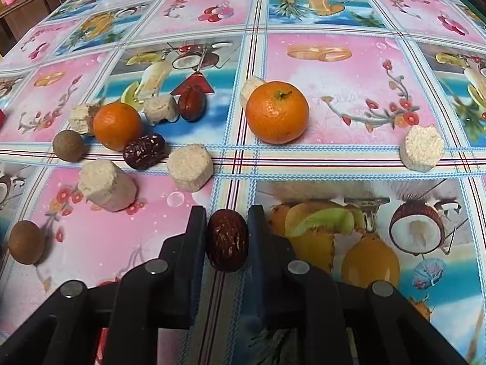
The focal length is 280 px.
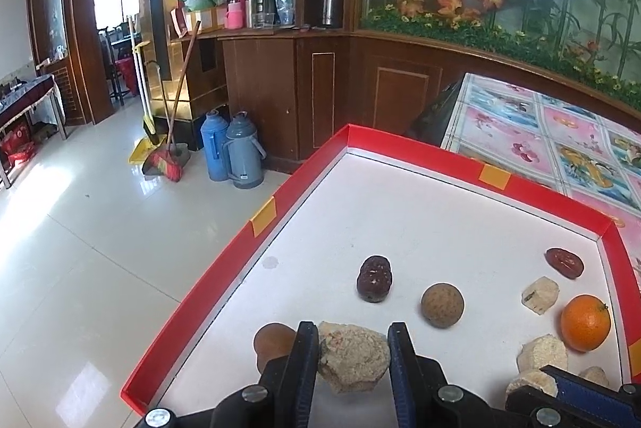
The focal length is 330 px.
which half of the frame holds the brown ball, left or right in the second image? right
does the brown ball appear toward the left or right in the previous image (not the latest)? left
